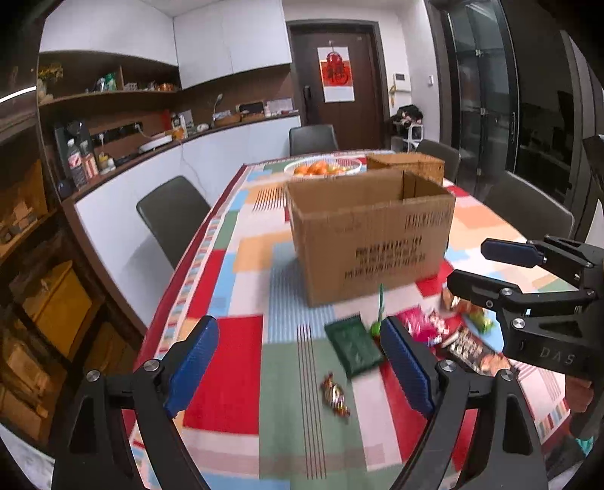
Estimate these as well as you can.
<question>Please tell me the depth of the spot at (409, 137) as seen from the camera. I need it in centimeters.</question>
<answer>About 187.7 cm.</answer>
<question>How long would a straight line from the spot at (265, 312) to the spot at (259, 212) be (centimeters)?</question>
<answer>About 36.8 cm.</answer>
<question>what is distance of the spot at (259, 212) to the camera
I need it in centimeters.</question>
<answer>About 64.6 cm.</answer>
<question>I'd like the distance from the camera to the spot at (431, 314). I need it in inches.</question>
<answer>About 11.0 in.</answer>
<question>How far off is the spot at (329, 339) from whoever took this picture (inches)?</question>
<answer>About 11.6 in.</answer>
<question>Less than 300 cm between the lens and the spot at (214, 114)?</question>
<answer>Yes.</answer>
